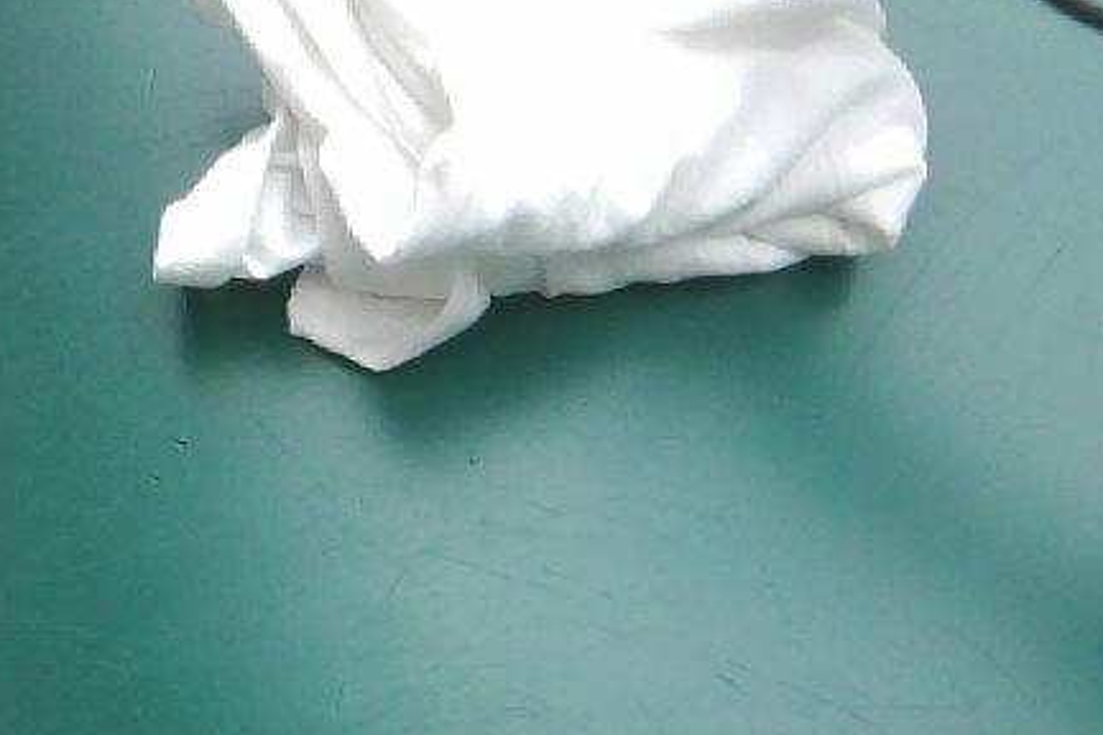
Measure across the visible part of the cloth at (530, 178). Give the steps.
True size ~ 22.3 cm
Edge pixels: (202, 178), (922, 178)
Size in the image = 922 - 202 = 720 px
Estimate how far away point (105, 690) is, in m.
0.361
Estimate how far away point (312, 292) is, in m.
0.384
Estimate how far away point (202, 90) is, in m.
0.416
